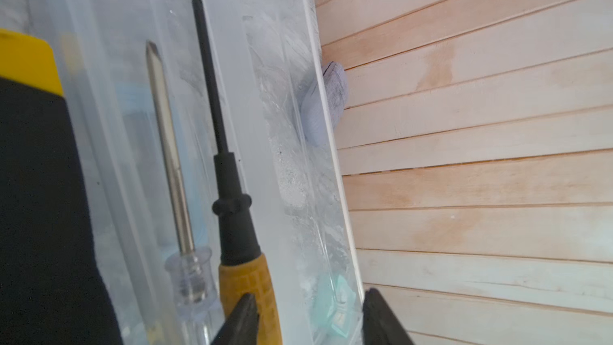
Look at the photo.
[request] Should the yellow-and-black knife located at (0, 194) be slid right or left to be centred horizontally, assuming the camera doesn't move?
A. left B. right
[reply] B.
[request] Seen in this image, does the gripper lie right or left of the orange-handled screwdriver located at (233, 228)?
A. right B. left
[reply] A.
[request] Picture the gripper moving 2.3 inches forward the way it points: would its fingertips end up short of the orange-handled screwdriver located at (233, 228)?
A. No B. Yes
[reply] A.
